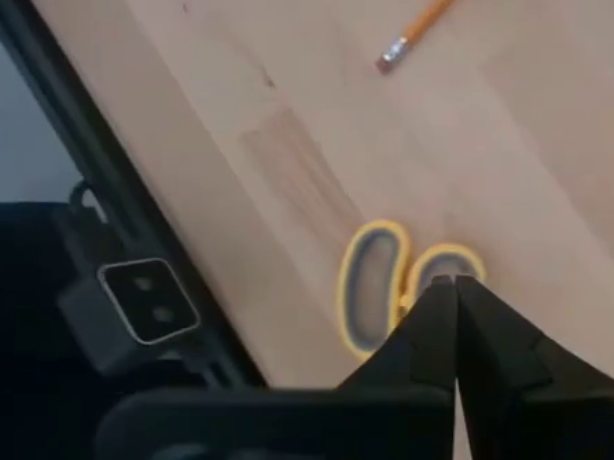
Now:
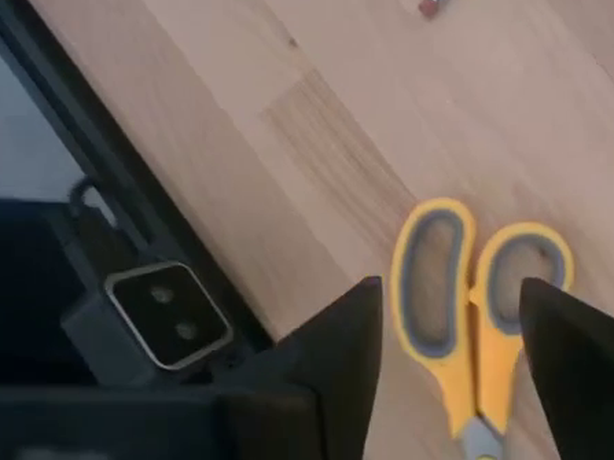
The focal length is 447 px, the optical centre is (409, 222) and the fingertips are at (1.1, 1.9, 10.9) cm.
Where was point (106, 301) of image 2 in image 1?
[97, 285]
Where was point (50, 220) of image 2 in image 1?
[52, 217]
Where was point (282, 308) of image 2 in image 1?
[247, 303]
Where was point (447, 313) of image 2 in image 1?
[382, 314]
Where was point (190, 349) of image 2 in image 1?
[165, 330]
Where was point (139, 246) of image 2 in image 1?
[126, 242]
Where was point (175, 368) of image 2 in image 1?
[151, 343]
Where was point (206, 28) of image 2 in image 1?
[199, 64]
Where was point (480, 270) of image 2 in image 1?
[411, 280]
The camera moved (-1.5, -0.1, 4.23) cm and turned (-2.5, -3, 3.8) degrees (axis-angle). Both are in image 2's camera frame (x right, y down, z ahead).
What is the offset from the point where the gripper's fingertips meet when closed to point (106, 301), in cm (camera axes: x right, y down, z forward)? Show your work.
In image 1: (97, 285)
Lens distortion: small
Corrected for the turn = (97, 285) rotated by (2.5, 3, -3.8) degrees = (136, 282)
Disparity in x = 136 - 106 = 30 px
Pixels from centre = 136 - 409 = -273 px
Depth = (focal length * move right - pixels from centre * move ahead) / disparity = (447 * (-1.5) - (-273) * 4.23) / 30 = (-670.5 - (-1154.79)) / 30 = 484.29 / 30 = 16.1 cm
Right of the camera: about -11.1 cm
Down from the camera: about 2.9 cm
Offset = (right, down, depth) - fingertips = (-11.1, 2.9, 16.1) - (1.1, 1.9, 10.9) = (-12.2, 1.0, 5.2) cm
Between the fingers? no
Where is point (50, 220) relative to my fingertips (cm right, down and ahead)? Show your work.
In image 1: (52, 217)
Lens distortion: small
Corrected for the turn = (52, 217) rotated by (2.5, 3, -3.8) degrees = (89, 220)
Disparity in x = 89 - 50 = 39 px
Pixels from centre = 89 - 409 = -320 px
Depth = (focal length * move right - pixels from centre * move ahead) / disparity = (447 * (-1.5) - (-320) * 4.23) / 39 = (-670.5 - (-1353.6)) / 39 = 683.1 / 39 = 17.5 cm
Right of the camera: about -14.3 cm
Down from the camera: about -0.1 cm
Offset = (right, down, depth) - fingertips = (-14.3, -0.1, 17.5) - (1.1, 1.9, 10.9) = (-15.4, -2.0, 6.6) cm
Between the fingers? no
